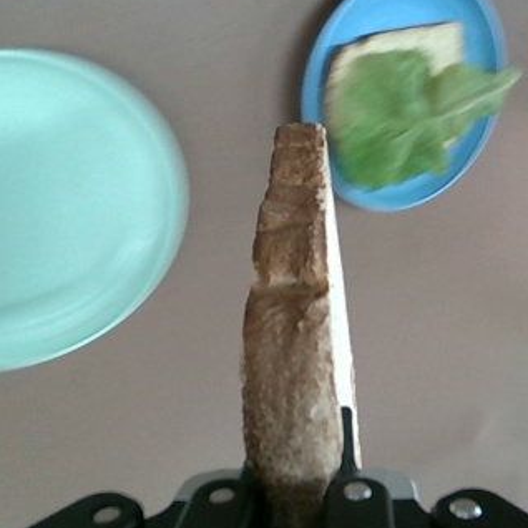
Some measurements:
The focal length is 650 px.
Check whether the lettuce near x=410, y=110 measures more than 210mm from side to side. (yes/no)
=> no
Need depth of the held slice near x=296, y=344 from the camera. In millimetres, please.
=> The held slice near x=296, y=344 appears at a camera distance of 129mm.
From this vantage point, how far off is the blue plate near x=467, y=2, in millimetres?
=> By my estimate, the blue plate near x=467, y=2 is 532mm from the camera.
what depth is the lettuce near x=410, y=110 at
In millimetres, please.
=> In this image, the depth of the lettuce near x=410, y=110 is roughly 510mm.
